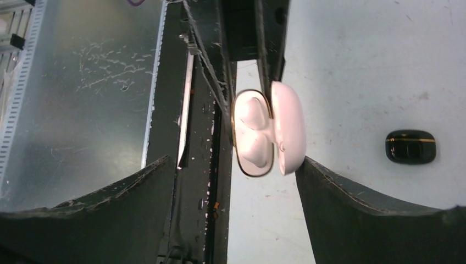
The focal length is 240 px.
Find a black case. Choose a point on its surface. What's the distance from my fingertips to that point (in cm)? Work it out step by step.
Where the fingertips would meet: at (233, 160), depth: about 14.9 cm
Black case: at (410, 146), depth: about 28.9 cm
Forward = object depth - fingertip depth = 28.9 - 14.9 = 14.0 cm
Right of the fingertips: about 21.7 cm
Down from the fingertips: about 0.0 cm
Distance = sqrt(forward^2 + right^2 + down^2) = sqrt(14.0^2 + 21.7^2 + 0.0^2) = 25.8 cm
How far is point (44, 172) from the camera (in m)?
0.462
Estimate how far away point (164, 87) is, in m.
0.427
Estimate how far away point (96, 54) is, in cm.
49.3
